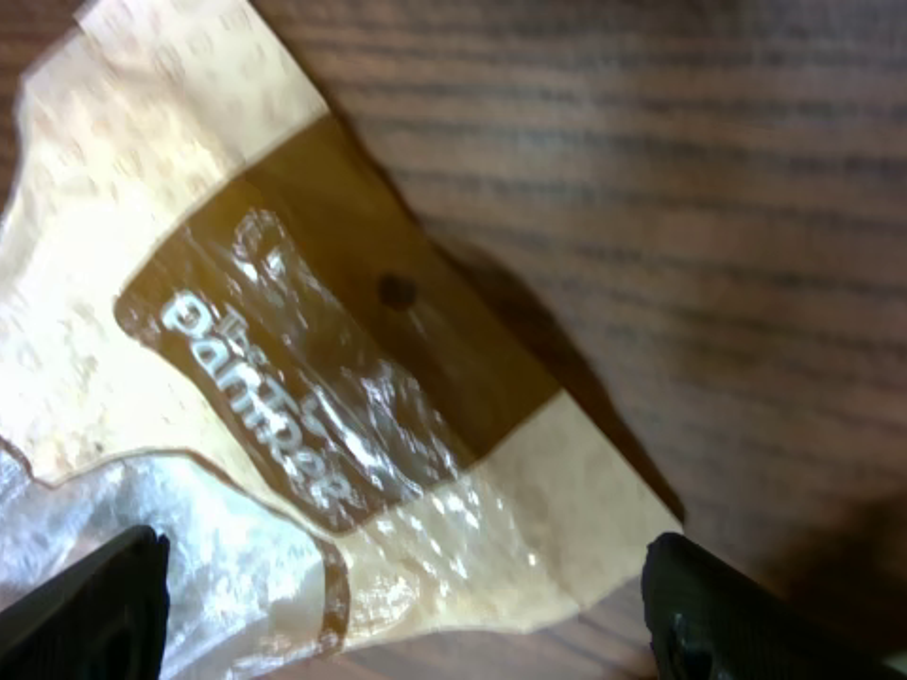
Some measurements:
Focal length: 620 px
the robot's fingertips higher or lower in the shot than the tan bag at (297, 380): Lower
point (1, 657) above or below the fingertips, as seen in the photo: Below
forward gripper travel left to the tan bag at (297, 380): 3.3 cm
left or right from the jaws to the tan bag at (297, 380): Left
